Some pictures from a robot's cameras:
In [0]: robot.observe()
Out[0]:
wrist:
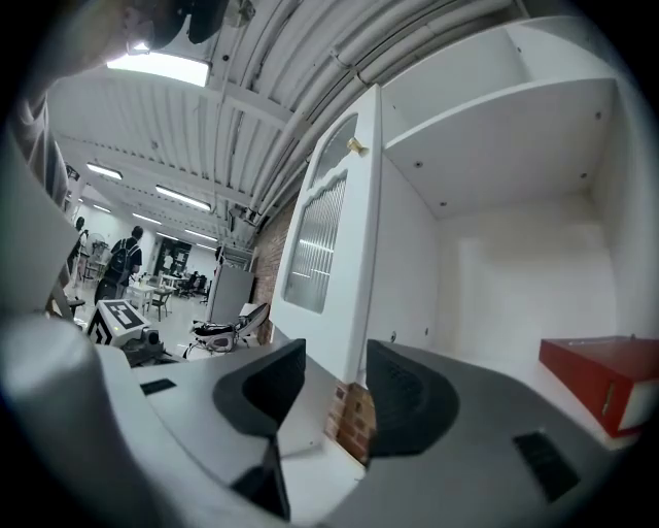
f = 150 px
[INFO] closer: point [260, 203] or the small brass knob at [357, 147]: the small brass knob at [357, 147]
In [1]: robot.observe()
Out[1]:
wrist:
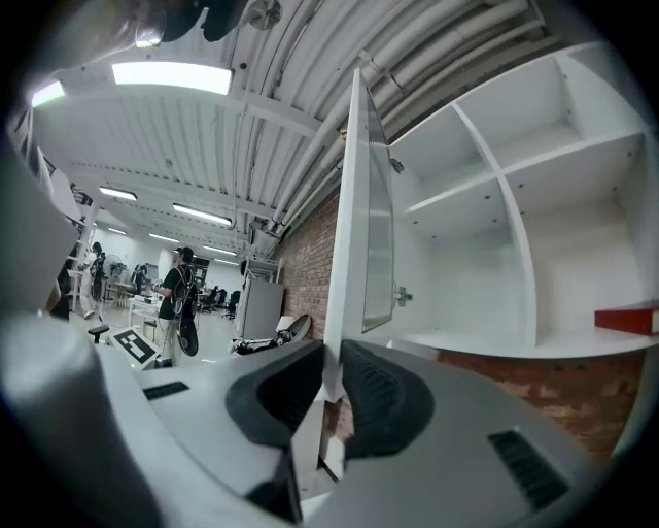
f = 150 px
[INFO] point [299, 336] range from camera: 1.209 m
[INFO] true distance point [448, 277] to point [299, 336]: 1.157 m
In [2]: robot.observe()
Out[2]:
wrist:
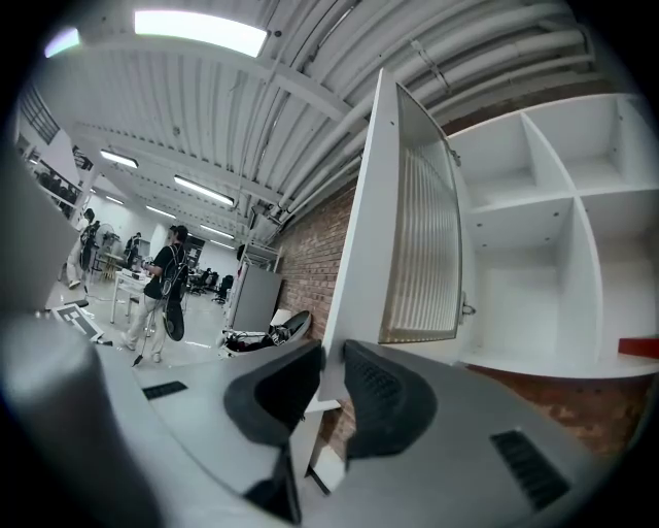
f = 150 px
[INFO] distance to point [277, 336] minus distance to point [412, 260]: 0.955 m
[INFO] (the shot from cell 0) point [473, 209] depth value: 0.261 m
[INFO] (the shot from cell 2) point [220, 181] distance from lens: 2.048 m
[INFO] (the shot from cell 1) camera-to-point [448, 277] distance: 0.445 m
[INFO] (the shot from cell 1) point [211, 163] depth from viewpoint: 1.636 m
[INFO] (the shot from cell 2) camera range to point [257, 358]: 0.067 m
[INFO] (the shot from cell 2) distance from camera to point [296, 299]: 1.646 m
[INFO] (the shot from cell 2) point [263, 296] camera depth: 1.913 m
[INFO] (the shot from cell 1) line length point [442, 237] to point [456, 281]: 0.154 m
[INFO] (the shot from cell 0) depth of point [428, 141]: 0.169 m
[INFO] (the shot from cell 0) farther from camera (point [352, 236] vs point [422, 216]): point [422, 216]
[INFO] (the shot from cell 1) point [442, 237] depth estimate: 0.462 m
